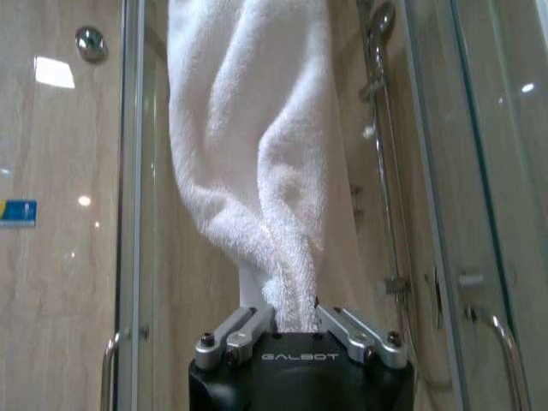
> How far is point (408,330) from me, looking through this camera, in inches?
Approximately 33.5 inches.
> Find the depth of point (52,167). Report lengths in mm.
855 millimetres or so.
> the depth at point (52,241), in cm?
About 82.4 centimetres from the camera.
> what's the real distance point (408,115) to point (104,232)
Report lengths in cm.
Roughly 99.7 centimetres.
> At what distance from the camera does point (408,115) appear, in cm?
Its depth is about 84.8 centimetres.
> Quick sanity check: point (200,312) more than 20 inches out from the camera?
yes
